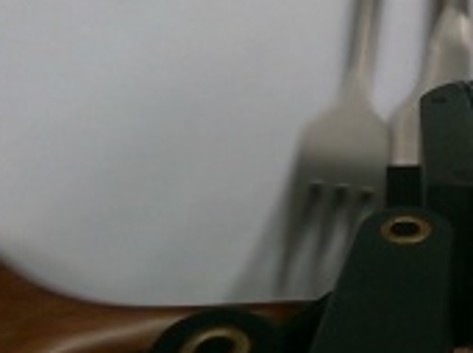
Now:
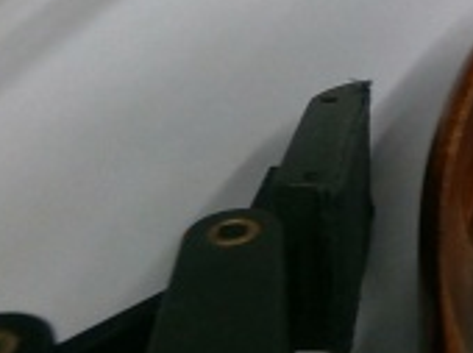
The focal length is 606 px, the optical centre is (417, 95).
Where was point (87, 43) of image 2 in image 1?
out of view
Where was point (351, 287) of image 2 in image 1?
on the gripper
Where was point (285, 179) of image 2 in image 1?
on the gripper
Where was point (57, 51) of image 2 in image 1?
out of view
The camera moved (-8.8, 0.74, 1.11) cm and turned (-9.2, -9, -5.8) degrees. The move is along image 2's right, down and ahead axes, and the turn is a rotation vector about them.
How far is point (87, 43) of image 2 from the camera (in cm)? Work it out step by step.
In image 1: out of view, so can't triangulate
Depth ≈ 11.9 cm
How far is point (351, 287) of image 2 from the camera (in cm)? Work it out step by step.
In image 1: it moves with the camera, so can't triangulate
Depth ≈ 8.1 cm
